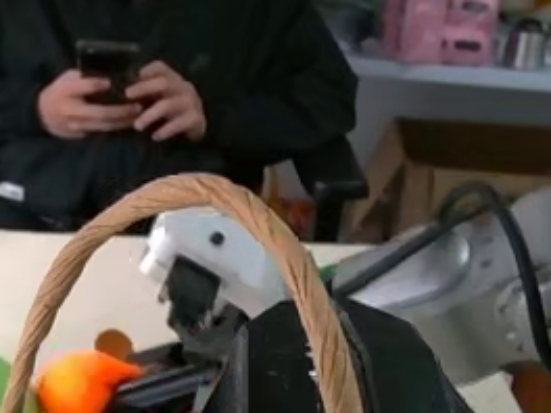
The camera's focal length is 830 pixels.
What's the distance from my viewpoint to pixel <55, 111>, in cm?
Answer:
102.8
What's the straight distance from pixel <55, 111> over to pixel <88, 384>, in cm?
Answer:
70.0
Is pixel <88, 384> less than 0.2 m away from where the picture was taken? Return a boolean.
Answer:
false
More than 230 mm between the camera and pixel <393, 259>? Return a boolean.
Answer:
true
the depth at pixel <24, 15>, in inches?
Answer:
45.4
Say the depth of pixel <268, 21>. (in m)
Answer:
1.204
